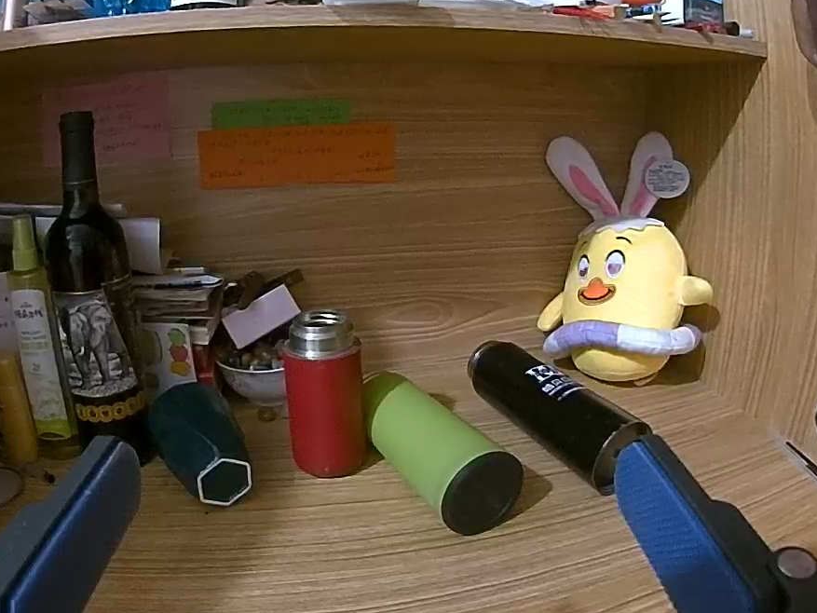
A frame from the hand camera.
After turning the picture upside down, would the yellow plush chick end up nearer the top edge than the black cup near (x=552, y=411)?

no

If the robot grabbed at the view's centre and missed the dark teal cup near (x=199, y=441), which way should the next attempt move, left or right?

left

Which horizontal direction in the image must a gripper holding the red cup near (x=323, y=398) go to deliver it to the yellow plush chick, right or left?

right

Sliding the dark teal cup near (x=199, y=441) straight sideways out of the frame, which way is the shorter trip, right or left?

left

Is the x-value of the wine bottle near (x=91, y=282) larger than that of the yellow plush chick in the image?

no

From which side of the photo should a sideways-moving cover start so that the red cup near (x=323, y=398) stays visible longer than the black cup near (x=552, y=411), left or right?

right

